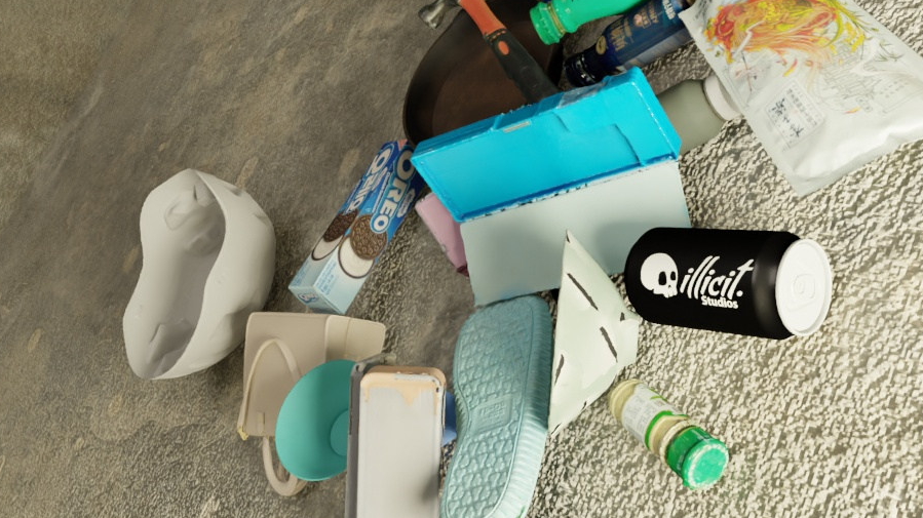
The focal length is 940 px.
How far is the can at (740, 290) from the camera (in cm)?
72.8
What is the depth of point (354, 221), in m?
1.07
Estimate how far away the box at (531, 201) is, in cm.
86.8
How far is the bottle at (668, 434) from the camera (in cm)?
72.9
